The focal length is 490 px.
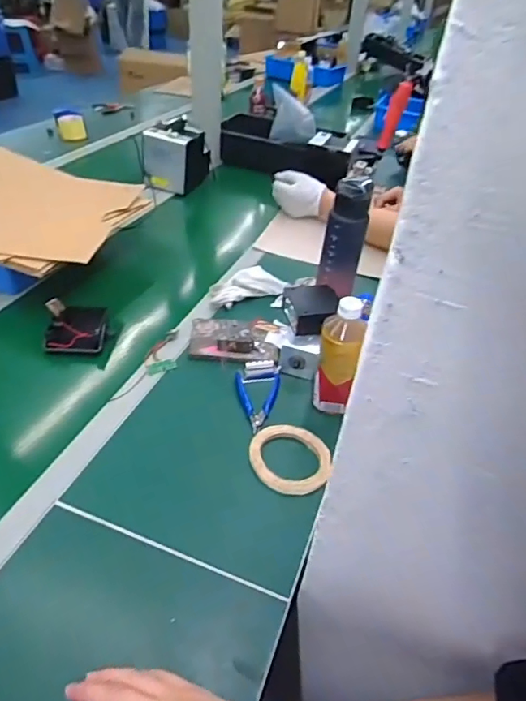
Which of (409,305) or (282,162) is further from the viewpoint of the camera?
(282,162)

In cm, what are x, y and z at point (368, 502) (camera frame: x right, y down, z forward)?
(9.2, 13.3, 42.3)

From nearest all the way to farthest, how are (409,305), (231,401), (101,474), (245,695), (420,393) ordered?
(409,305), (420,393), (245,695), (101,474), (231,401)

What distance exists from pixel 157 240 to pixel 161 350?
24.26 inches

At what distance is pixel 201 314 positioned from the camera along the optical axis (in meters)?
0.911

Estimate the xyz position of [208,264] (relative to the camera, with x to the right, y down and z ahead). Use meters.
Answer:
(-0.179, -0.282, 1.585)

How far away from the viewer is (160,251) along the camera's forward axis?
1.353m

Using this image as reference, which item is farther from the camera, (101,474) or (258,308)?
(258,308)

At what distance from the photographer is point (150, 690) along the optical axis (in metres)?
0.391

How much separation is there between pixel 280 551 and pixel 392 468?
36.2 cm

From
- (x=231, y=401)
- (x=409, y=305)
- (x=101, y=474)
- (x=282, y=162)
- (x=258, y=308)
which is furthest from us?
(x=282, y=162)

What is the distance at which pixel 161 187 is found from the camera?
1.313 m

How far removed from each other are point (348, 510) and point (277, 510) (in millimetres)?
285

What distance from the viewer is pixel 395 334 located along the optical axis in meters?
0.313

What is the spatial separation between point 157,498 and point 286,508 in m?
0.184

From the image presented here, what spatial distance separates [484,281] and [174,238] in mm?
1191

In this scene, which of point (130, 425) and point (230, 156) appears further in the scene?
point (230, 156)

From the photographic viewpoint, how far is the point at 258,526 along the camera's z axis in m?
0.696

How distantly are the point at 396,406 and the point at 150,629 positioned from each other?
372mm

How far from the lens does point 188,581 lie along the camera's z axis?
0.538 meters

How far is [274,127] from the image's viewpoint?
4.810ft

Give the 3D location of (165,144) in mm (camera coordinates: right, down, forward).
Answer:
(-248, -529, 1244)

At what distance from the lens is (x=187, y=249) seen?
56.44 inches
